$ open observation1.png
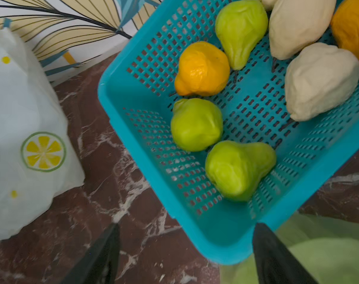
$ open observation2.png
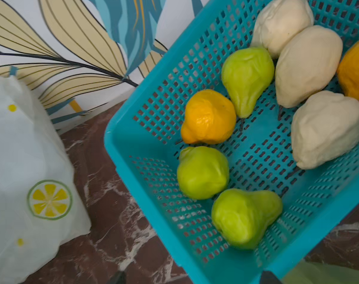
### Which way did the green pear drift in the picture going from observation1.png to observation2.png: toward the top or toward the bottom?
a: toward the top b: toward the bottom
b

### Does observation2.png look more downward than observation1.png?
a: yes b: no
b

